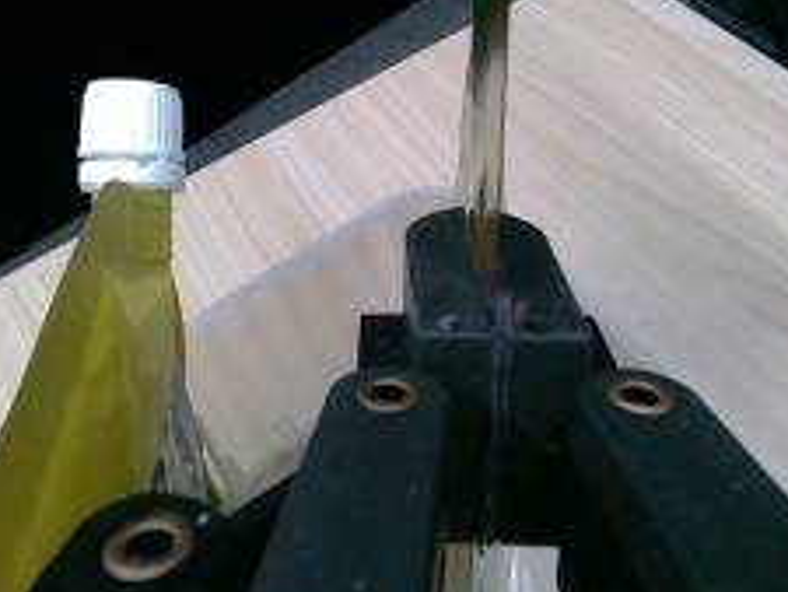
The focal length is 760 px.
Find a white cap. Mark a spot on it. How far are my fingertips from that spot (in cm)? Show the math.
Where the fingertips would meet: at (451, 259), depth ~ 11.2 cm
White cap: at (127, 134), depth ~ 13.7 cm
Ahead = object depth - fingertip depth = 13.7 - 11.2 = 2.5 cm
Right of the fingertips ~ -5.6 cm
Down from the fingertips ~ -2.1 cm
Distance = sqrt(ahead**2 + right**2 + down**2) = sqrt(2.5**2 + (-5.6)**2 + (-2.1)**2) = 6.5 cm
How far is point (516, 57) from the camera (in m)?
0.427
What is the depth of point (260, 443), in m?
0.290
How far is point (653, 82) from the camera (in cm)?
39.9
